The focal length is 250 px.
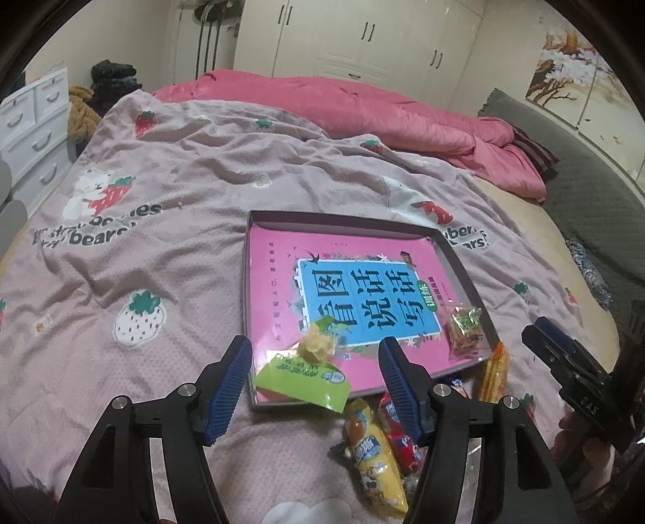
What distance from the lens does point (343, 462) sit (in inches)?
6.62

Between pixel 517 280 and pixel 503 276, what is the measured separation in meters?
0.039

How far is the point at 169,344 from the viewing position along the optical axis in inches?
7.66

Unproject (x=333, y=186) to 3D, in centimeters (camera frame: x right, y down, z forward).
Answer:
(2.8, -15.5, 41.2)

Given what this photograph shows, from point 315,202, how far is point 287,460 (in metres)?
0.337

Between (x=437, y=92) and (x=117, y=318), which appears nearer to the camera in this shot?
(x=117, y=318)

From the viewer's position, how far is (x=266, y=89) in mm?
571

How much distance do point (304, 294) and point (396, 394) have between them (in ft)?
0.632

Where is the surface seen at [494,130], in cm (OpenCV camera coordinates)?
(109.0, -89.7, 104.0)

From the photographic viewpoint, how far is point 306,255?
30.7cm

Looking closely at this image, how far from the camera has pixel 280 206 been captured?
0.351 metres

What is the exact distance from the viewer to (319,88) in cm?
65.7

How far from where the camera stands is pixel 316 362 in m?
0.200

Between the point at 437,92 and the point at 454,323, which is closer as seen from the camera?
the point at 454,323

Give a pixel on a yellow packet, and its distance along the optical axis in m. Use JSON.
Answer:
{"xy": [375, 451], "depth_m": 0.153}

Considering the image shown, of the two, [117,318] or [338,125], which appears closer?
[117,318]

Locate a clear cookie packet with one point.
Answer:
(465,330)

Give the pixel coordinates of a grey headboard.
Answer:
[584,193]

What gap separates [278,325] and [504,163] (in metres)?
1.327

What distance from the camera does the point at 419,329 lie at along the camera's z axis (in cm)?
27.5

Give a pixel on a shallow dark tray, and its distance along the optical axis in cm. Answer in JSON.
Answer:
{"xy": [346, 221], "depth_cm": 33.9}

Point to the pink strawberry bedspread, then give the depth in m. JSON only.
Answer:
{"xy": [140, 242], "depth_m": 0.233}
